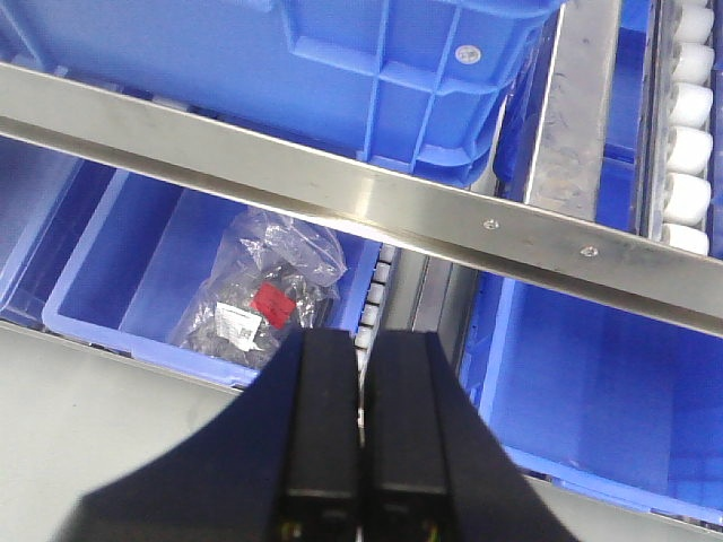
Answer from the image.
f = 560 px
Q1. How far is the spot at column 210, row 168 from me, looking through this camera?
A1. Approximately 14.7 in.

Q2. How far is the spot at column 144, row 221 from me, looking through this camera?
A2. Approximately 31.5 in.

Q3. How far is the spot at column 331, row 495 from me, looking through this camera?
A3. Approximately 3.0 in.

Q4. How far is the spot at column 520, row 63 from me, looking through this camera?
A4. Approximately 10.3 in.

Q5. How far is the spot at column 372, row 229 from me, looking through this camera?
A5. Approximately 15.4 in.

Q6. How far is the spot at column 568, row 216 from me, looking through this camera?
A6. Approximately 11.8 in.

